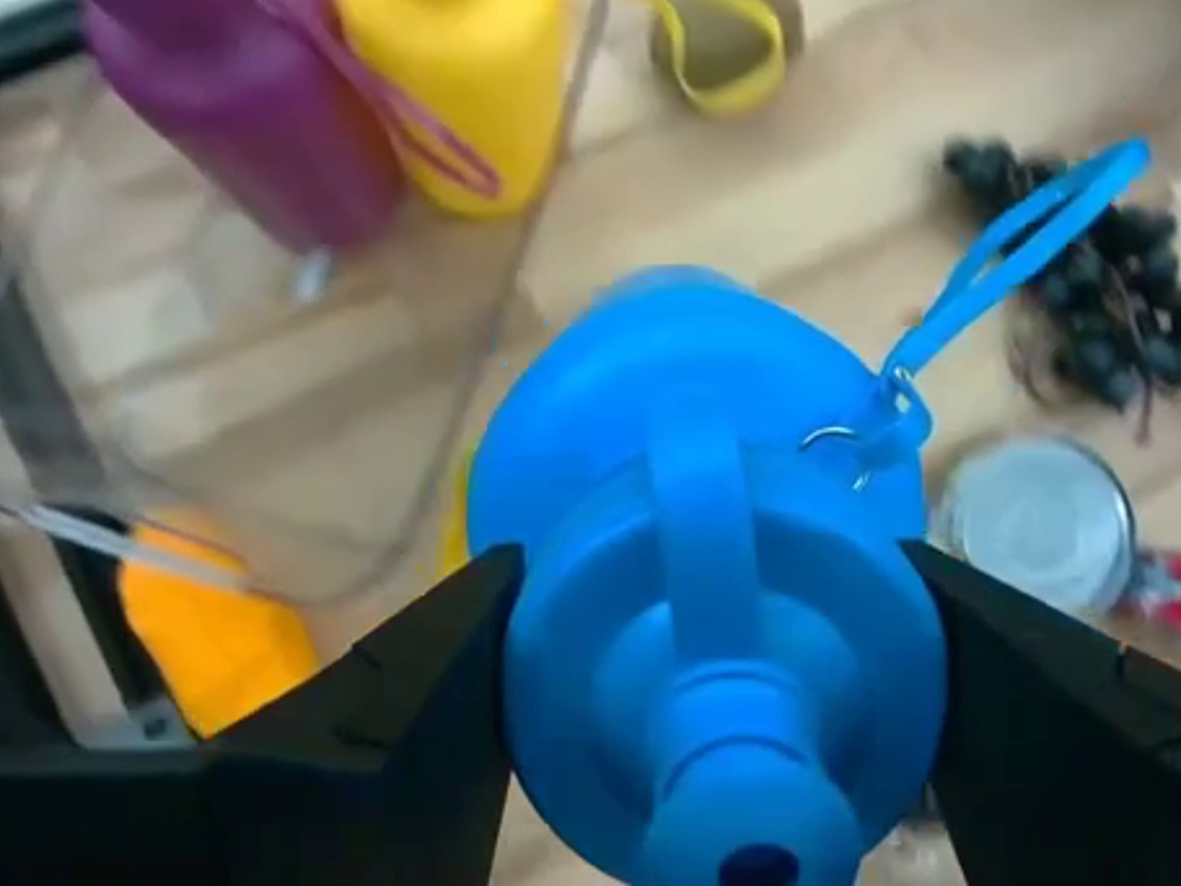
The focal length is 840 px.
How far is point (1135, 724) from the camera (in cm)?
6.2
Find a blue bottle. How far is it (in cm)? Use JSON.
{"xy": [697, 485], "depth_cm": 7.8}
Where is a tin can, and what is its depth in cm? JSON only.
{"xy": [1032, 519], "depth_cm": 36.9}
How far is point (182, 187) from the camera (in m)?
0.38
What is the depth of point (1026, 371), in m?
0.41
